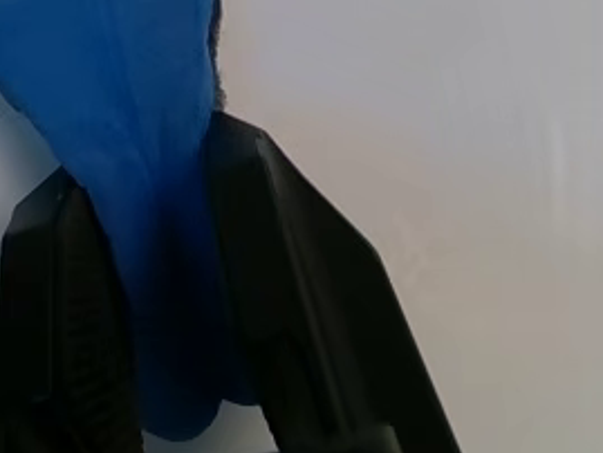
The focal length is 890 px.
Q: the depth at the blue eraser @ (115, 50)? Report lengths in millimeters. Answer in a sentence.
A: The distance between the lens and the blue eraser @ (115, 50) is 129mm.
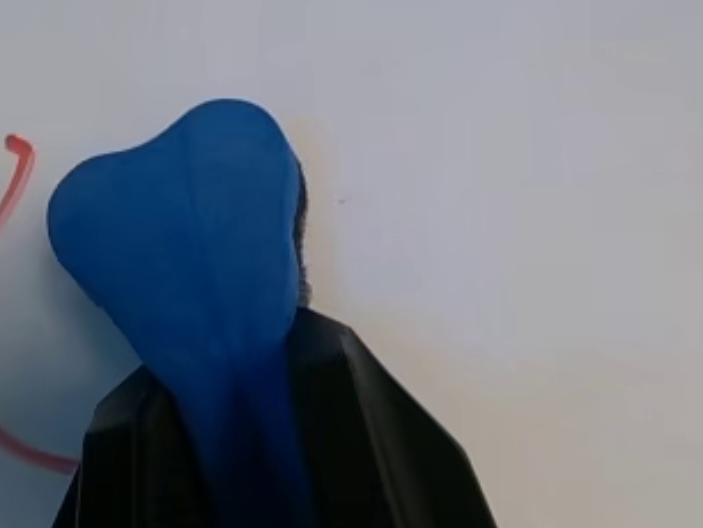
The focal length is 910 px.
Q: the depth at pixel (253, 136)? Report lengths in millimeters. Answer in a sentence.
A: The distance between the lens and pixel (253, 136) is 136mm.
